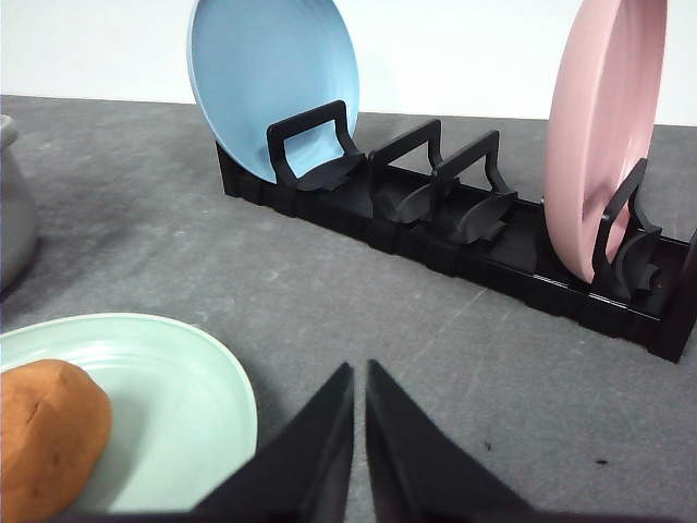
Input: How far off is the surface at (x=169, y=478) from whoever took this picture? Answer in cm.
Output: 22.8 centimeters
Input: What's the camera depth reading for the surface at (x=637, y=305)? Answer in cm.
Output: 31.6 centimeters
Input: Of the two, the surface at (x=411, y=222) and the surface at (x=570, y=264), which is closest to the camera?
Output: The surface at (x=570, y=264)
Input: Give me the range from the camera to the surface at (x=662, y=455). Answer in cm.
Output: 23.9 centimeters
